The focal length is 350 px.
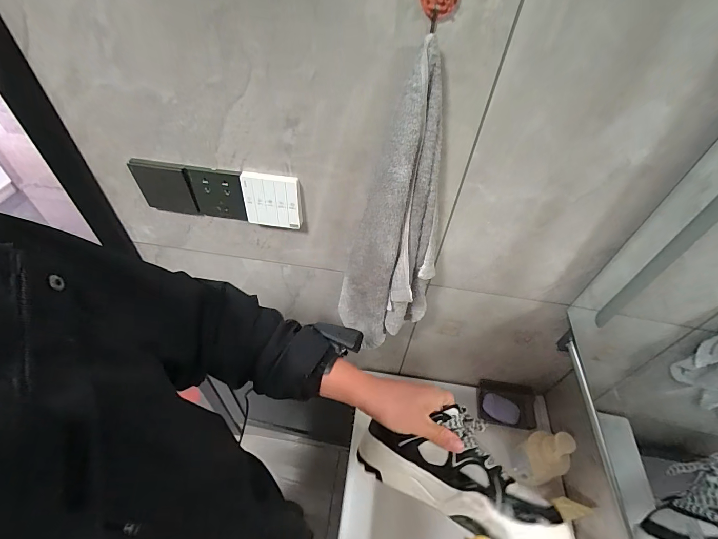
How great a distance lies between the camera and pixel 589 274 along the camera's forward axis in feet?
1.811

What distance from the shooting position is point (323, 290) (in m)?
0.700

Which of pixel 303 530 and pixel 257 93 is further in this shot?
pixel 303 530

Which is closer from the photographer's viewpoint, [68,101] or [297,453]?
[68,101]

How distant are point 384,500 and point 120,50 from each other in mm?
1154

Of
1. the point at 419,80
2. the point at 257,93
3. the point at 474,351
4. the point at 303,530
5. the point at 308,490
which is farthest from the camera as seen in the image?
the point at 308,490

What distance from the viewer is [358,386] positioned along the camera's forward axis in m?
0.456

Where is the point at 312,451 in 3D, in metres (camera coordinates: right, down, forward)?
(-0.199, 0.773, 1.469)

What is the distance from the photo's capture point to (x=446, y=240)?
55.4 cm

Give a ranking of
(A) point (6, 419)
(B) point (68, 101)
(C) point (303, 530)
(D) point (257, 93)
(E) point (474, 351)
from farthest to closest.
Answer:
1. (E) point (474, 351)
2. (C) point (303, 530)
3. (B) point (68, 101)
4. (D) point (257, 93)
5. (A) point (6, 419)

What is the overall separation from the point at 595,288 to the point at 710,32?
0.361m

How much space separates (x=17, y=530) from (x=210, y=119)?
437 mm

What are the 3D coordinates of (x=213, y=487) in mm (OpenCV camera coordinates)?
(-131, 197, 313)

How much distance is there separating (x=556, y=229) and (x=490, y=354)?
359 mm

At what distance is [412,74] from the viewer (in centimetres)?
36.3

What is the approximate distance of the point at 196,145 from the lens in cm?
48.9

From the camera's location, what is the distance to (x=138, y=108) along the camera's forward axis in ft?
1.493

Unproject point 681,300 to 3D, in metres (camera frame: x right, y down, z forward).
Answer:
(0.521, 0.049, 0.559)

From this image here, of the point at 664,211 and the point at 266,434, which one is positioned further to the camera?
the point at 266,434

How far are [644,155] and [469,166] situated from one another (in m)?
0.204

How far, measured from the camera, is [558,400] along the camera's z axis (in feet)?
2.625

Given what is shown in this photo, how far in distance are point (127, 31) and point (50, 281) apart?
0.316m

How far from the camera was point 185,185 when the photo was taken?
53.5cm
